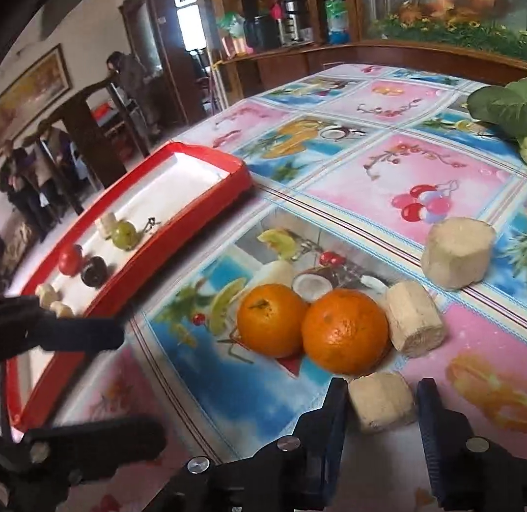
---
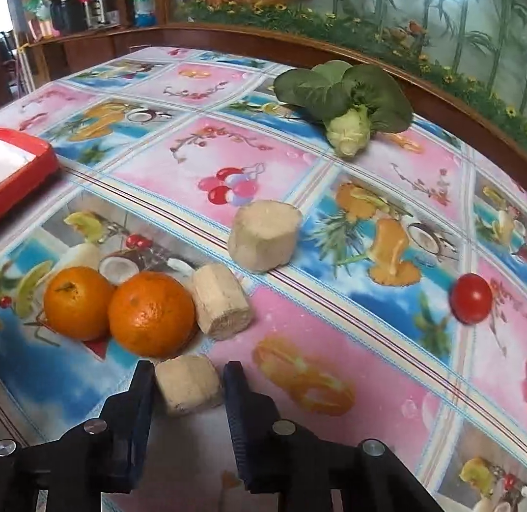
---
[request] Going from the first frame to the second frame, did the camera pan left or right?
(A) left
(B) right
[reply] B
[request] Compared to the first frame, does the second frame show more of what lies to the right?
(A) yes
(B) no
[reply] A
